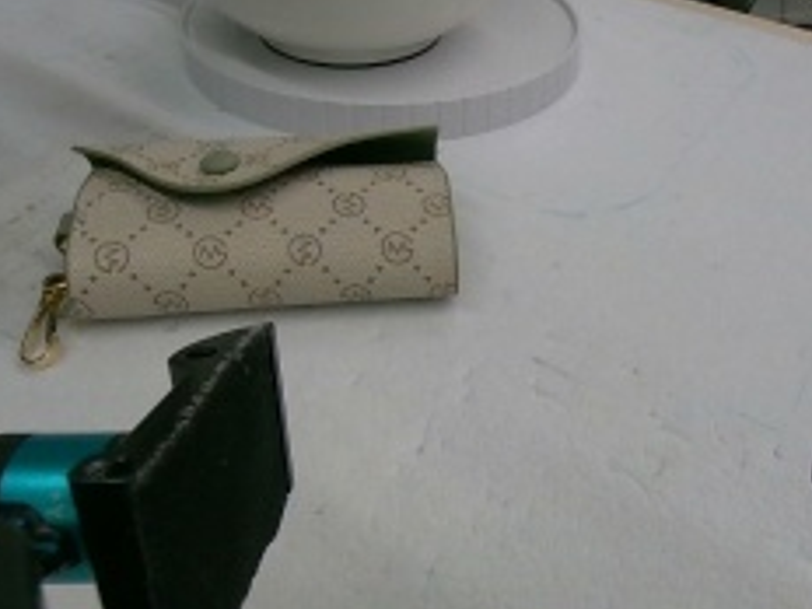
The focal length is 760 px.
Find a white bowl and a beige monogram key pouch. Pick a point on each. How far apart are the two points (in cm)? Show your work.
White bowl: pixel (337, 29), depth ≈ 26.3 cm
Beige monogram key pouch: pixel (232, 225), depth ≈ 19.8 cm
Difference in the image plane ≈ 8.5 cm
Depth difference = 26.3 - 19.8 = 6.5 cm
Total distance = sqrt(difference in the image plane^2 + depth difference^2) = sqrt(8.5^2 + 6.5^2) = 10.7 cm
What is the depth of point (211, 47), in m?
0.292
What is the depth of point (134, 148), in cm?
21.4
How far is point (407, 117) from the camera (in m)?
0.271
